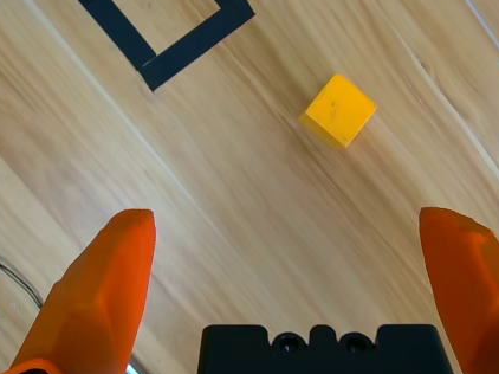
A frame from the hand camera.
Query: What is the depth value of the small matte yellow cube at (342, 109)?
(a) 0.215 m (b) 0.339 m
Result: (b) 0.339 m
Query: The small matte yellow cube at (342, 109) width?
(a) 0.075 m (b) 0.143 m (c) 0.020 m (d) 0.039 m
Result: (d) 0.039 m
